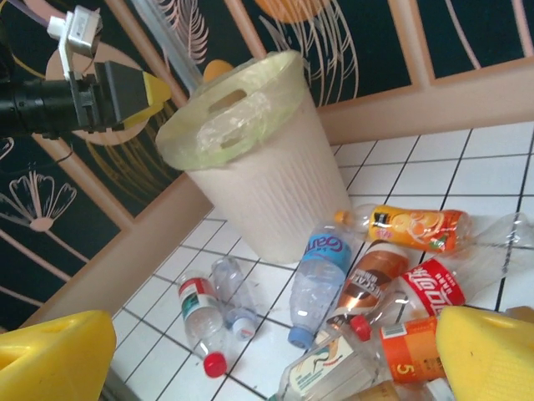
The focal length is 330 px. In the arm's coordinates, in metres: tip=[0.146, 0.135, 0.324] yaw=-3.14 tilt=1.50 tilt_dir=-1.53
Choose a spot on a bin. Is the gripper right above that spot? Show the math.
Bin: pixel (247, 137)
Going straight down, the gripper lands: below the image
Error right in the image ≈ -0.059 m
Error up in the image ≈ 0.357 m
Image right, in the arm's axes = (cos(yaw), sin(yaw)) = (cos(-3.14), sin(-3.14)) = (-1.000, -0.002)
Image up, in the arm's axes = (-sin(yaw), cos(yaw)) = (0.002, -1.000)
Move = error right × image right + error up × image up = -0.059 × (-1.000, -0.002) + 0.357 × (0.002, -1.000) = (0.060, -0.357) m
Goal = tip + move = (0.146, 0.135) + (0.060, -0.357) = (0.206, -0.222) m
Length of the move = √(0.060² + (-0.357)²) = 0.362 m
Lined up (within 0.02 m)? 0.362 ≥ 0.02, so no
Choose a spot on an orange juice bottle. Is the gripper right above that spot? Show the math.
Orange juice bottle: pixel (425, 230)
Going straight down, the gripper lands: below the image
Error right in the image ≈ 0.100 m
Error up in the image ≈ 0.295 m
Image right, in the arm's axes = (cos(yaw), sin(yaw)) = (cos(-3.14), sin(-3.14)) = (-1.000, -0.002)
Image up, in the arm's axes = (-sin(yaw), cos(yaw)) = (0.002, -1.000)
Move = error right × image right + error up × image up = 0.100 × (-1.000, -0.002) + 0.295 × (0.002, -1.000) = (-0.099, -0.295) m
Goal = tip + move = (0.146, 0.135) + (-0.099, -0.295) = (0.047, -0.160) m
Length of the move = √((-0.099)² + (-0.295)²) = 0.311 m
Lined up (within 0.02 m)? 0.311 ≥ 0.02, so no
